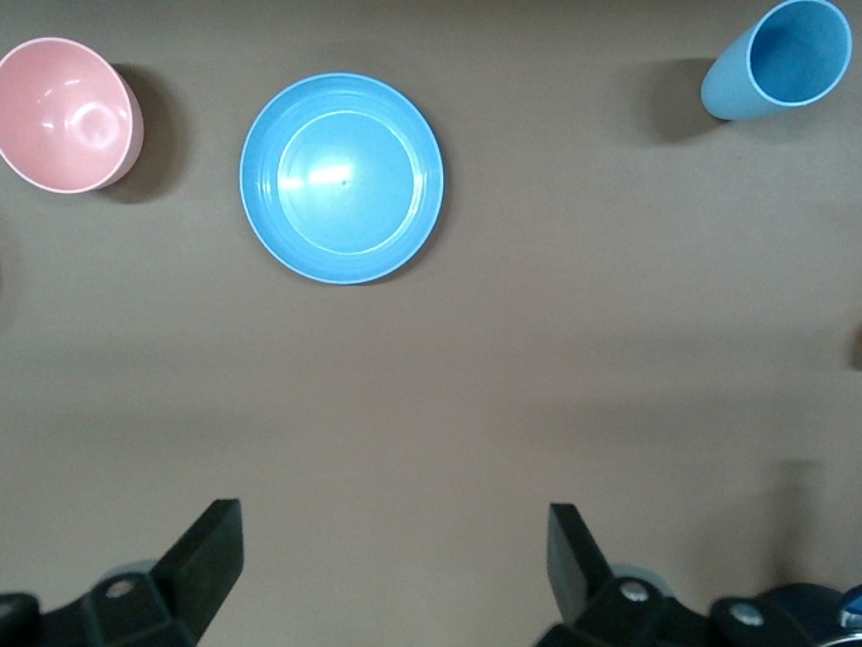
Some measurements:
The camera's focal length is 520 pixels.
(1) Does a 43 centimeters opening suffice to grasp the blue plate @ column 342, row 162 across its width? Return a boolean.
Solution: true
